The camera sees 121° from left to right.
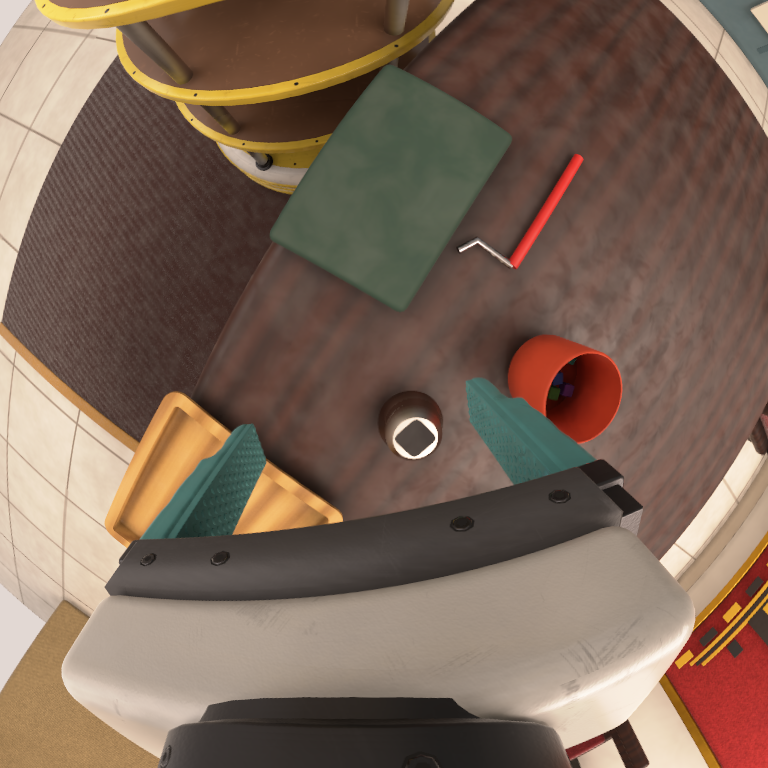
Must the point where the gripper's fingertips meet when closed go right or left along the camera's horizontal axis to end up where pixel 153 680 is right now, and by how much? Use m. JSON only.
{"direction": "left", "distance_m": 0.024}

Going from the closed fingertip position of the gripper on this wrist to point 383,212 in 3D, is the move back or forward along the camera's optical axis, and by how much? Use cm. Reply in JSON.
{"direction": "forward", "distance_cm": 11.9}

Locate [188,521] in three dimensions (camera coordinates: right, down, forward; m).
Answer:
(-0.064, 0.045, 0.101)

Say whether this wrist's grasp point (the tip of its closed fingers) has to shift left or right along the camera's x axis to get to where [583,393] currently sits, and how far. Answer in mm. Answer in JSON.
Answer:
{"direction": "right", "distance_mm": 234}

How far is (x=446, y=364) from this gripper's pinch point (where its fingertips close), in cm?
21.0

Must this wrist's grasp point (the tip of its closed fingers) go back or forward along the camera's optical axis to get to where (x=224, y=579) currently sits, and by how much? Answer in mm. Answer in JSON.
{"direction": "back", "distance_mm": 125}

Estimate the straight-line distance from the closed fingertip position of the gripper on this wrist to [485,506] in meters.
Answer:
0.120

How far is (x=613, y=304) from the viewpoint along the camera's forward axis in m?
0.364

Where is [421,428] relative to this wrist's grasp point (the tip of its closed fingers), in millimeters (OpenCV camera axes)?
(47, 22, 162)

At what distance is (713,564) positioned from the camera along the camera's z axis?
1522 millimetres

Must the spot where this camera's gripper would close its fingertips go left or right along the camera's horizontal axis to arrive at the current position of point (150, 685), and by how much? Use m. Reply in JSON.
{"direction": "left", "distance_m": 0.024}

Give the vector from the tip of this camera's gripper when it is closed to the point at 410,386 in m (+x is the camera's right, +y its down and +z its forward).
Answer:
(0.039, -0.018, 0.196)

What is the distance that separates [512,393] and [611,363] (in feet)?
0.373

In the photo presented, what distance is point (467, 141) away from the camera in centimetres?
28.6

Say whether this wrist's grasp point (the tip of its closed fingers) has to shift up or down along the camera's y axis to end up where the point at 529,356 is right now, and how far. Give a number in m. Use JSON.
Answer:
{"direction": "up", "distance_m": 0.048}

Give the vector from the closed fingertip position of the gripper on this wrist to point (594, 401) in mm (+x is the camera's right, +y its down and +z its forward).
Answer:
(235, -2, 157)

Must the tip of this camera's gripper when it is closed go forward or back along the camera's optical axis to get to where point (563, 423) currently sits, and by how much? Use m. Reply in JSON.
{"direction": "forward", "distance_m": 0.170}

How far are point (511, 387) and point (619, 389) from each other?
0.381 ft

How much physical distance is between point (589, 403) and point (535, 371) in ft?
0.299

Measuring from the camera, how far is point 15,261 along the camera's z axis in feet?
3.055
